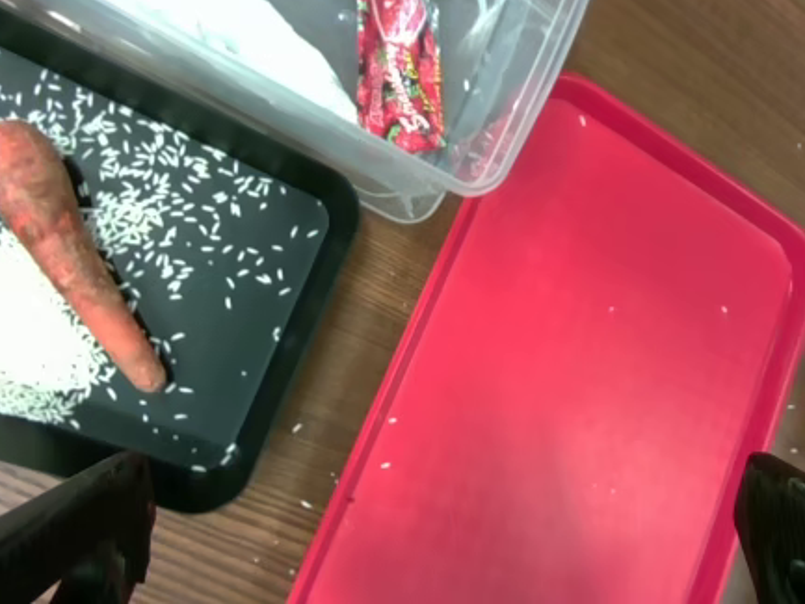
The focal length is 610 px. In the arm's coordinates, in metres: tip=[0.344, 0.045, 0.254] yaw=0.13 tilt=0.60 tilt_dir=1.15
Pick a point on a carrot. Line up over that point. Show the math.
Carrot: at (15, 168)
Going straight down, the gripper lands at: (290, 353)
Gap right in the image ≈ -0.126 m
Gap up in the image ≈ 0.087 m
Image right, in the arm's axes = (cos(yaw), sin(yaw)) = (cos(0.13), sin(0.13)) = (0.992, 0.130)
Image up, in the arm's axes = (-sin(yaw), cos(yaw)) = (-0.130, 0.992)
Move = gap right × image right + gap up × image up = -0.126 × (0.992, 0.130) + 0.087 × (-0.130, 0.992) = (-0.136, 0.070) m
Target = tip + move = (0.344, 0.045) + (-0.136, 0.070) = (0.208, 0.115) m
Length of the move = √((-0.136)² + 0.070²) = 0.153 m
Lined up to begin with (within 0.02 m)? 0.153 ≥ 0.02, so no
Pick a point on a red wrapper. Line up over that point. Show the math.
Red wrapper: at (400, 103)
Going straight down, the gripper lands at: (290, 353)
Gap right in the image ≈ 0.059 m
Gap up in the image ≈ 0.147 m
Image right, in the arm's axes = (cos(yaw), sin(yaw)) = (cos(0.13), sin(0.13)) = (0.992, 0.130)
Image up, in the arm's axes = (-sin(yaw), cos(yaw)) = (-0.130, 0.992)
Move = gap right × image right + gap up × image up = 0.059 × (0.992, 0.130) + 0.147 × (-0.130, 0.992) = (0.039, 0.153) m
Target = tip + move = (0.344, 0.045) + (0.039, 0.153) = (0.383, 0.198) m
Length of the move = √(0.039² + 0.153²) = 0.158 m
Lined up to begin with (within 0.02 m)? 0.158 ≥ 0.02, so no
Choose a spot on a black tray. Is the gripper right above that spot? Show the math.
Black tray: at (41, 446)
Going straight down, the gripper lands at: (290, 353)
Gap right in the image ≈ -0.119 m
Gap up in the image ≈ -0.044 m
Image right, in the arm's axes = (cos(yaw), sin(yaw)) = (cos(0.13), sin(0.13)) = (0.992, 0.130)
Image up, in the arm's axes = (-sin(yaw), cos(yaw)) = (-0.130, 0.992)
Move = gap right × image right + gap up × image up = -0.119 × (0.992, 0.130) + (-0.044) × (-0.130, 0.992) = (-0.112, -0.059) m
Target = tip + move = (0.344, 0.045) + (-0.112, -0.059) = (0.232, -0.014) m
Length of the move = √((-0.112)² + (-0.059)²) = 0.127 m
Lined up (within 0.02 m)? 0.127 ≥ 0.02, so no
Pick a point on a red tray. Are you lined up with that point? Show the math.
Red tray: at (579, 402)
Going straight down, the gripper lands at: (290, 353)
Gap right in the image ≈ 0.194 m
Gap up in the image ≈ -0.038 m
Image right, in the arm's axes = (cos(yaw), sin(yaw)) = (cos(0.13), sin(0.13)) = (0.992, 0.130)
Image up, in the arm's axes = (-sin(yaw), cos(yaw)) = (-0.130, 0.992)
Move = gap right × image right + gap up × image up = 0.194 × (0.992, 0.130) + (-0.038) × (-0.130, 0.992) = (0.197, -0.012) m
Target = tip + move = (0.344, 0.045) + (0.197, -0.012) = (0.541, 0.033) m
Length of the move = √(0.197² + (-0.012)²) = 0.197 m
Lined up (within 0.02 m)? 0.197 ≥ 0.02, so no
